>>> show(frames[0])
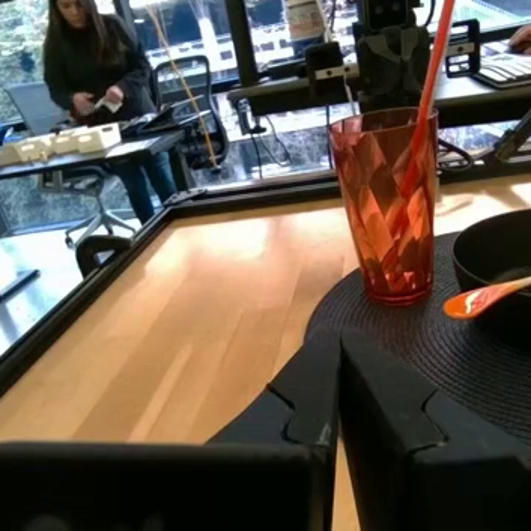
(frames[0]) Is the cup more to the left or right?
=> right
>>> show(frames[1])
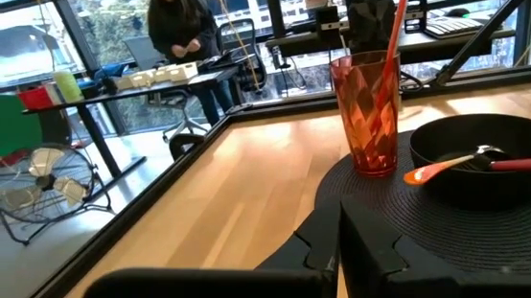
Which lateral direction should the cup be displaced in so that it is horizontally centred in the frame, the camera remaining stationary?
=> left
